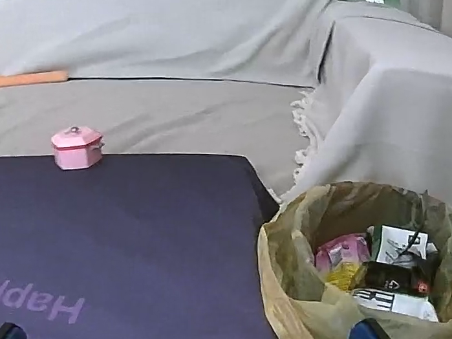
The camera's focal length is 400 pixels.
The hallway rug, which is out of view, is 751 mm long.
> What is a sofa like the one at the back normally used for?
It is normally used for sitting or lounging on.
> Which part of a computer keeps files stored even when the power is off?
The storage drive
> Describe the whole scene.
A dark purple surface with lettering on it stands in front of a sofa draped in pale grey fabric, with a small pink box near its far edge. To the right is an open yellowish bag holding wrappers and other rubbish. An orange stick-like object lies on the sofa at the left.
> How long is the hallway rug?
751 mm
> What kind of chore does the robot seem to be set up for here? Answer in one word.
Tidying
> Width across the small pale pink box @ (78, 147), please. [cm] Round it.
7
